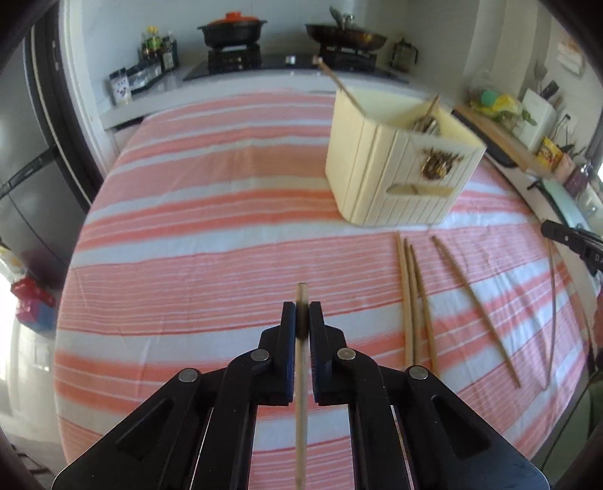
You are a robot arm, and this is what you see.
depth check: the surface at (163, 276) beyond the surface at (335, 53)? Return JSON.
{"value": false}
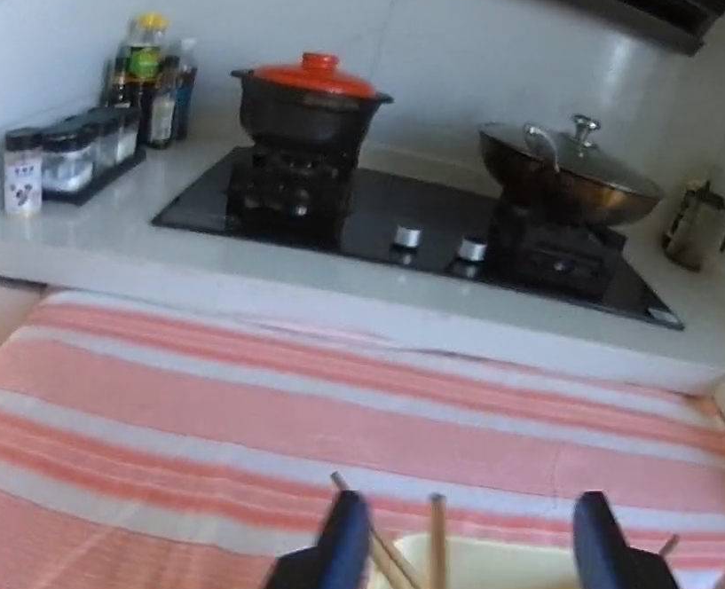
depth check: the surface at (97, 136) beyond the surface at (666, 294)? Return JSON.
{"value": false}
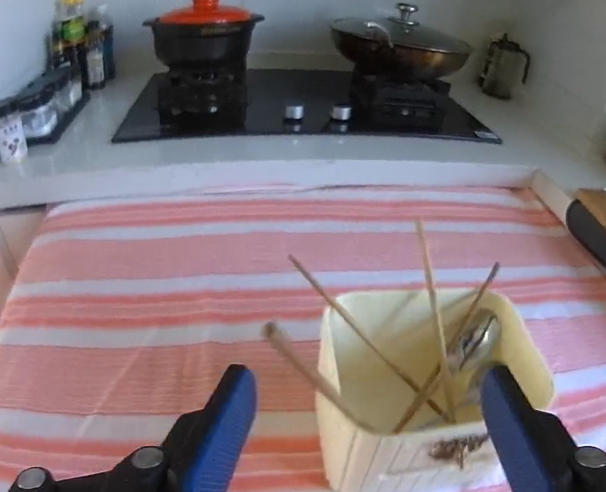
depth check: the surface at (160, 151) beyond the surface at (151, 437)? Return JSON.
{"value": true}
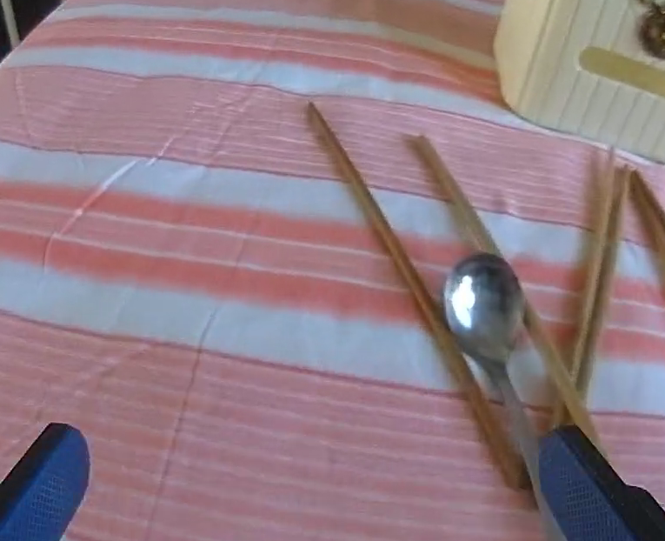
depth check: the surface at (546, 409) beyond the surface at (405, 78)? Return JSON.
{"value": false}
